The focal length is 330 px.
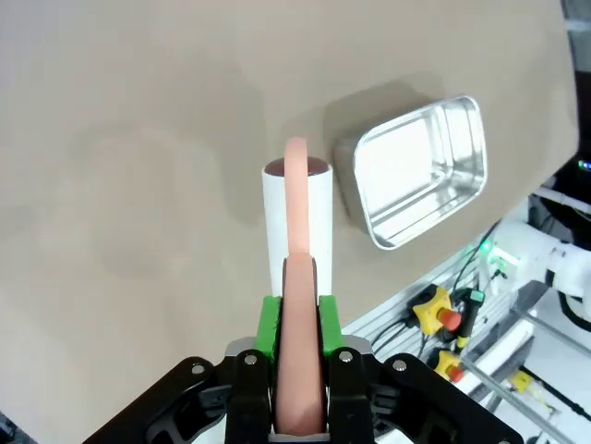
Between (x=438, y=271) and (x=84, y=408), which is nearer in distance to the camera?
(x=84, y=408)

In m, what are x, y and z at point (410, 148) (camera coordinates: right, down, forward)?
(0.139, -0.094, 0.378)

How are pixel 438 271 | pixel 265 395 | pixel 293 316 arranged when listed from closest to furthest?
pixel 265 395 < pixel 293 316 < pixel 438 271

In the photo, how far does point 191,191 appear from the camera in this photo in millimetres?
296

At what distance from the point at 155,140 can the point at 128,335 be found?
201 mm

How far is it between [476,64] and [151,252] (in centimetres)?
47.0

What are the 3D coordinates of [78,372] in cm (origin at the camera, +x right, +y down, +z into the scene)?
(-24.2, 16.2, 29.5)

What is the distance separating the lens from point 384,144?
0.361 meters

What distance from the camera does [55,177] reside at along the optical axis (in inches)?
9.45

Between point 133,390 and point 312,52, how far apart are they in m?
0.418

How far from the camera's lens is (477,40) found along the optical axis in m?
0.372

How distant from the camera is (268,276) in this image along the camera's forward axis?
355 millimetres

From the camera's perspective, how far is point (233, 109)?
0.287m

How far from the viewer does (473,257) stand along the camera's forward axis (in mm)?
729

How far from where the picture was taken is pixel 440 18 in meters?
0.339

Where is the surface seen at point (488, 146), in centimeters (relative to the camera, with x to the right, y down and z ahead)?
(29.3, -12.1, 43.7)

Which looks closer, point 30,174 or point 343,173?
point 30,174

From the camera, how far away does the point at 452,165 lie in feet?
1.316

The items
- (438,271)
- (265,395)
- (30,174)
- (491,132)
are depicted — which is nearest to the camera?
(265,395)

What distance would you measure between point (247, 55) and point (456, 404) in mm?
299

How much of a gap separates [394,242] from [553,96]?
0.516 m

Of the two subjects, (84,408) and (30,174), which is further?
(84,408)

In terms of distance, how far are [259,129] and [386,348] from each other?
1.933 feet
